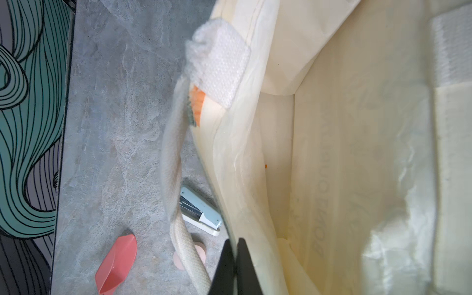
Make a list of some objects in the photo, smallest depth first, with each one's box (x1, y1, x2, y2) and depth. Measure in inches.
red plastic scoop: [95, 234, 137, 295], 11.6 in
pink round object: [173, 242, 206, 270], 12.3 in

